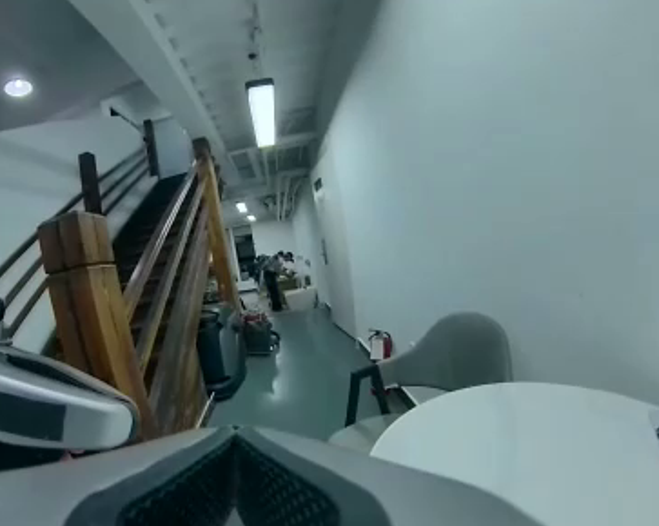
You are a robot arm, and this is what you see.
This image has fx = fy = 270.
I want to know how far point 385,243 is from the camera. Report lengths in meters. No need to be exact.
1.82 m

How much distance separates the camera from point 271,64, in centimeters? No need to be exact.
200 cm

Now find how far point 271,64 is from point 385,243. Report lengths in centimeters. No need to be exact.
169 cm

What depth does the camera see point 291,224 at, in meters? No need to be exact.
4.81 m

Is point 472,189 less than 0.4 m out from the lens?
No

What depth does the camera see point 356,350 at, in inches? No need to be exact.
109 in

